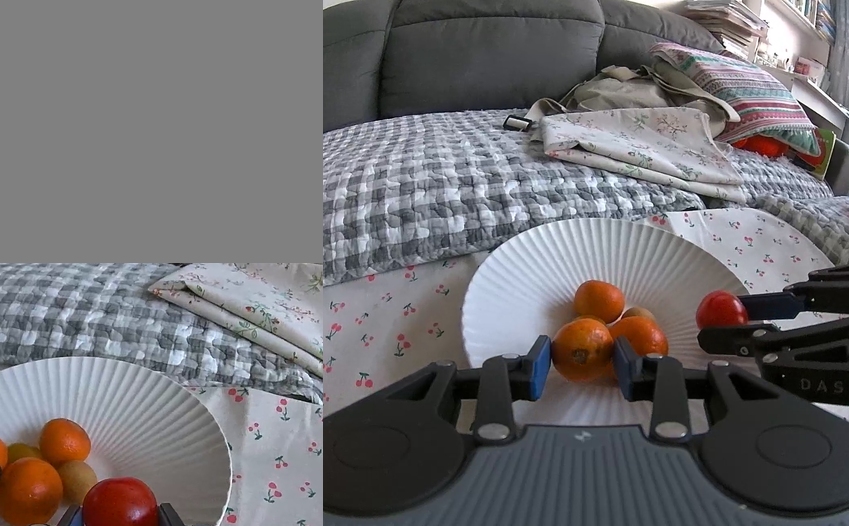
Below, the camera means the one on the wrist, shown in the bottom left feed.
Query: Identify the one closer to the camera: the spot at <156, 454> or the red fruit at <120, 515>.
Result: red fruit at <120, 515>
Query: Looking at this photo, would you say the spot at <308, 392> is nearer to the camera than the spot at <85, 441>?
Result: No
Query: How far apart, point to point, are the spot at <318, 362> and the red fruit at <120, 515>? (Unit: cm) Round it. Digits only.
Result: 26
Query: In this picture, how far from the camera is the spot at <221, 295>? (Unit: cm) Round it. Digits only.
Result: 33
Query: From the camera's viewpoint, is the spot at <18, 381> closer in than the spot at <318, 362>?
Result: Yes
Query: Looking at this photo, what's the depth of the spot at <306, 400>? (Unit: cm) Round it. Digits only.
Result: 28
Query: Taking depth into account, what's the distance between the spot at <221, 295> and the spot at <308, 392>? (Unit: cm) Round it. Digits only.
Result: 13
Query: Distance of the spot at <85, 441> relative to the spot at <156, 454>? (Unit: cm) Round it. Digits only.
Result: 5
